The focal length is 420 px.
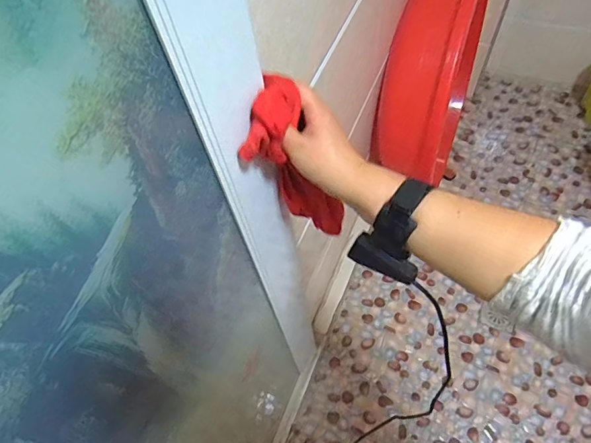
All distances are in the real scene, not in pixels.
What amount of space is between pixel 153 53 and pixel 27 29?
0.080m

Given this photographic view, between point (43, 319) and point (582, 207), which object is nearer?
point (43, 319)

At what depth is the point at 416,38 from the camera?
1.212 m

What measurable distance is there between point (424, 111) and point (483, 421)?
3.046 ft

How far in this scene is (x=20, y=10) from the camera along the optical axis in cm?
17.1

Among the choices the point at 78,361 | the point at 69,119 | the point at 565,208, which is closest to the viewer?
the point at 69,119

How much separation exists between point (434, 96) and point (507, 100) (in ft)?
2.553

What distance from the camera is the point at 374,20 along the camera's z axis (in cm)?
116.1

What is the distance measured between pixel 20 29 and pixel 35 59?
0.013m

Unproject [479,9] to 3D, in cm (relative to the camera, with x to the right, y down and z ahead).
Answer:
(57.7, -66.4, 132.7)

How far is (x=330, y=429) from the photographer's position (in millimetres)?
1204

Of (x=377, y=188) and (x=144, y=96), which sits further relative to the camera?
(x=377, y=188)

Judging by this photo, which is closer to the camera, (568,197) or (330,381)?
(330,381)

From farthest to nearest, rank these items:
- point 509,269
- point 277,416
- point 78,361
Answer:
1. point 277,416
2. point 509,269
3. point 78,361

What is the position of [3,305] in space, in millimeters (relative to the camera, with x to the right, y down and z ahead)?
(-143, 41, 208)

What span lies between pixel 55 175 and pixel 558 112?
6.802 ft

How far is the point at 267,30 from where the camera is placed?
1.450 feet

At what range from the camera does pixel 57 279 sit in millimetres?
235

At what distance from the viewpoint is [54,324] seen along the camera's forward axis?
245mm

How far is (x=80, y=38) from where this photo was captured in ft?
0.660

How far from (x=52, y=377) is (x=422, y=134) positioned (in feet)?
4.290

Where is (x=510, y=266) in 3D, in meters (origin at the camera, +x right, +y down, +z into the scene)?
(0.170, 0.036, 0.334)

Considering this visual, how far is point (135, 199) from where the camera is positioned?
0.275 metres
